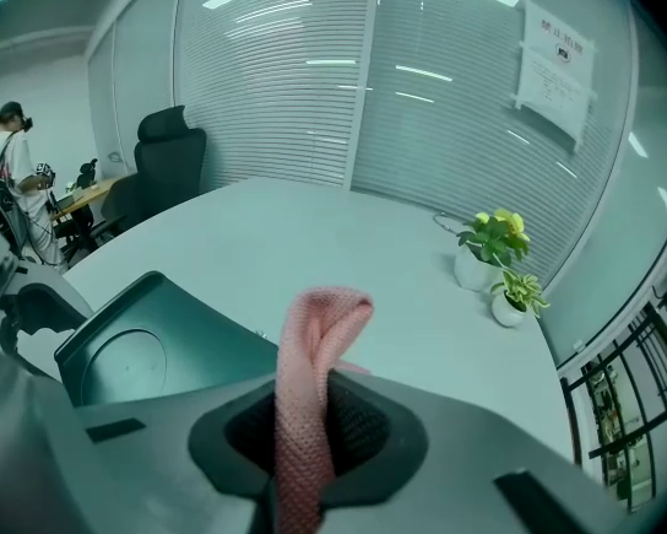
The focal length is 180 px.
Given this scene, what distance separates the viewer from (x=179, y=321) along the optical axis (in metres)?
0.115

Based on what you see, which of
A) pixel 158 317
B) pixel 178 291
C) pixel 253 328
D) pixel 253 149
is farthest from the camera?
pixel 253 149

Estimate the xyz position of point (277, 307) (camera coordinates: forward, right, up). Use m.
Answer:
(0.222, -0.070, -0.051)

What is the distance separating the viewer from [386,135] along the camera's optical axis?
579mm

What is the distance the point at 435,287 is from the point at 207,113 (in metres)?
1.186

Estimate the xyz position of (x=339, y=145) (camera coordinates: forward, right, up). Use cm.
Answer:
(63.9, 2.8, 46.3)

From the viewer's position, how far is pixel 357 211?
522 millimetres

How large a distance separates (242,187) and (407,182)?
0.624 metres

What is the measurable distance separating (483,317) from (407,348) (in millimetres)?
171

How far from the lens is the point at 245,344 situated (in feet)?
0.375

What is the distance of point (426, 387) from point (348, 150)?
732 mm

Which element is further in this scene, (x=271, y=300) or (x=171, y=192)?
(x=171, y=192)

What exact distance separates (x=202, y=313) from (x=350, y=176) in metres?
0.707

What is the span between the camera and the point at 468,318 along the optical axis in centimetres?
25.4

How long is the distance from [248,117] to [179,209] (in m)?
0.544

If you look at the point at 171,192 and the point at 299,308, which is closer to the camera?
the point at 299,308

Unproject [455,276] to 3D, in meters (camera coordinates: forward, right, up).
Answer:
(0.334, 0.240, -0.018)

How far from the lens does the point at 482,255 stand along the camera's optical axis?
25.8 centimetres

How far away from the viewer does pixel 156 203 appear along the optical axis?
74.8cm

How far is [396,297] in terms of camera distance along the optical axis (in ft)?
0.881

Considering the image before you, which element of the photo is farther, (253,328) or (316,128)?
(316,128)

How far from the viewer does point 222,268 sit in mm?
263

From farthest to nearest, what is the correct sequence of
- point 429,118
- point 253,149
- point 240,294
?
point 253,149
point 429,118
point 240,294
